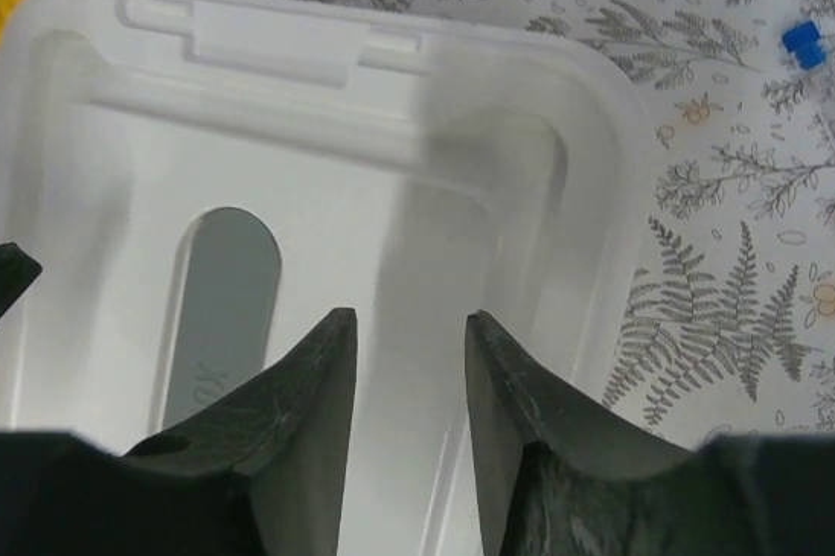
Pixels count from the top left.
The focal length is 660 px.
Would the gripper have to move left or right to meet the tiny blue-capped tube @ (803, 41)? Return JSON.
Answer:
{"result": "right"}
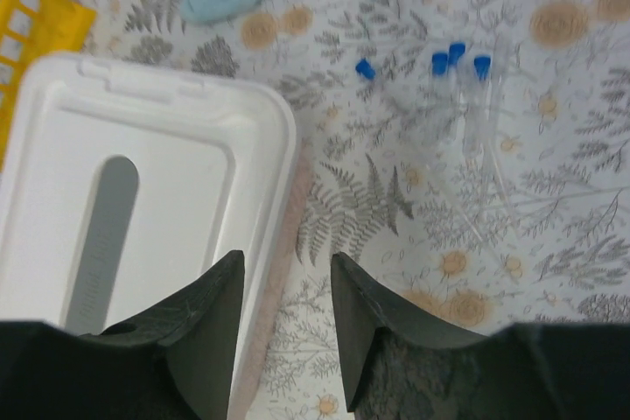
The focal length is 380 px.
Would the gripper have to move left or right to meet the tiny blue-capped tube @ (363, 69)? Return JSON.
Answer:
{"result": "right"}
